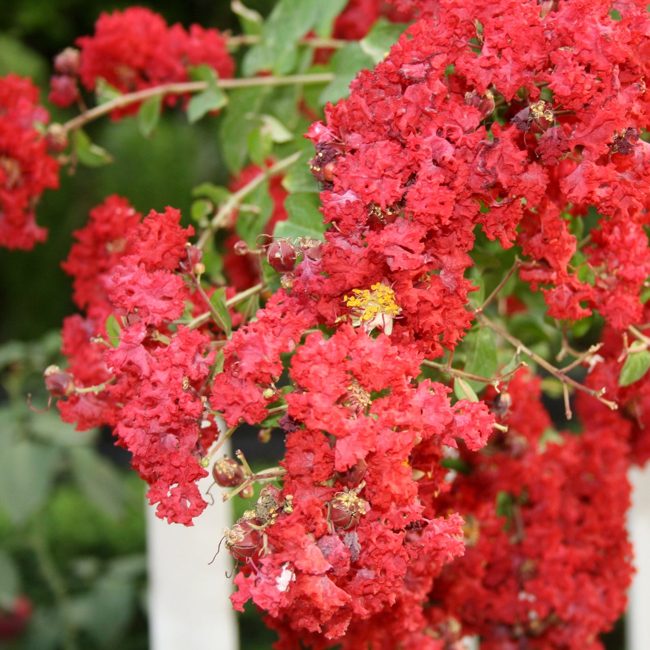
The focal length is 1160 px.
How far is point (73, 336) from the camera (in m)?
0.369
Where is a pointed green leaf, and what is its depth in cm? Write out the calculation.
Position in the image: (98, 480)
Opposite edges: (74, 447), (122, 514)
Size in the image = sqrt((122 - 74)**2 + (514 - 447)**2) = 82 px
Physical size ~ 4.0 cm
Depth = focal length * physical size / size in the image = 1160 * 4.0 / 82 = 56.6 cm
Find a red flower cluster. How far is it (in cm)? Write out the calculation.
Position in the image: (142, 349)
Opposite edges: (113, 196), (173, 518)
Size in the image = sqrt((173 - 113)**2 + (518 - 196)**2) = 328 px
Physical size ~ 8.9 cm
Depth = focal length * physical size / size in the image = 1160 * 8.9 / 328 = 31.5 cm
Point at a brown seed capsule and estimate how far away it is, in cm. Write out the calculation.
Position in the image: (243, 539)
Opposite edges: (235, 556), (253, 519)
Size in the image = sqrt((253 - 235)**2 + (556 - 519)**2) = 41 px
Physical size ~ 1.0 cm
Depth = focal length * physical size / size in the image = 1160 * 1.0 / 41 = 28.3 cm
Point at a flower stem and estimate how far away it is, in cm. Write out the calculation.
Position in the image: (186, 90)
Opposite edges: (61, 125), (330, 72)
Size in the image = sqrt((330 - 61)**2 + (125 - 72)**2) = 274 px
Physical size ~ 10.4 cm
Depth = focal length * physical size / size in the image = 1160 * 10.4 / 274 = 44.0 cm
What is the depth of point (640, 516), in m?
0.538
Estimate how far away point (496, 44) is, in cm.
30.2
